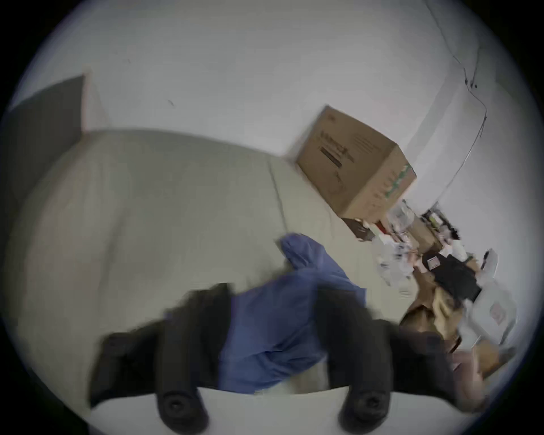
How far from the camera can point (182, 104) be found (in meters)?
0.655

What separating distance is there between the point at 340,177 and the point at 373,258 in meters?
0.483

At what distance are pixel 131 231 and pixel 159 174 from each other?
0.264 metres

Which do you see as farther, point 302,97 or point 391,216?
point 391,216

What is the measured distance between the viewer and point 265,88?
74.5 centimetres

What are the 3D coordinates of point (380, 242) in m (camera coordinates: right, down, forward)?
(0.616, 0.141, 0.782)

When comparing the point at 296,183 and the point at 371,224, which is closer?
the point at 296,183

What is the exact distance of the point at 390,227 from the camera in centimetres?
114.0

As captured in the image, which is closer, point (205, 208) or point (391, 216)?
point (205, 208)

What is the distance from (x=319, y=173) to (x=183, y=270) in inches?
37.83

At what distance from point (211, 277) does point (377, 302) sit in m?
0.593

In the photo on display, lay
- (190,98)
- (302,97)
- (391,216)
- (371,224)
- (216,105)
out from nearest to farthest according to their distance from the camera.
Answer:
(190,98) → (216,105) → (302,97) → (371,224) → (391,216)

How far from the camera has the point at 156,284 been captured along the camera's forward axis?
257 mm

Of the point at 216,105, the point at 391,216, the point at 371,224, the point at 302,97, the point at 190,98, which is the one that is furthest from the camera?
the point at 391,216

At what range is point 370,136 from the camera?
2.266 feet

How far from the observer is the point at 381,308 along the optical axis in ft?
1.531

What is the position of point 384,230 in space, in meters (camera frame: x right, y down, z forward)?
(0.866, 0.099, 1.058)

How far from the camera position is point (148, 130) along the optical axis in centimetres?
65.3

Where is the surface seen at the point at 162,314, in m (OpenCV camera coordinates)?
(-0.208, 0.182, 0.222)

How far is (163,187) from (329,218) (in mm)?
737

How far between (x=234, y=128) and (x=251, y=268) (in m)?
0.858

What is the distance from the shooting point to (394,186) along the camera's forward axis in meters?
0.787

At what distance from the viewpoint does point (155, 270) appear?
0.274 meters
